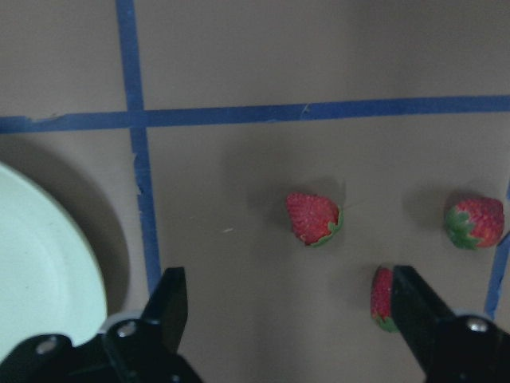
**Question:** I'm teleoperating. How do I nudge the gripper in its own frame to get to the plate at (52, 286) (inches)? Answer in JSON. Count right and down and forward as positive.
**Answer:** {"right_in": -5.7, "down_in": 1.5, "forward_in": 2.6}

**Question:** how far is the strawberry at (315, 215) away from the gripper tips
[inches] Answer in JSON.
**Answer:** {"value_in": 2.5}

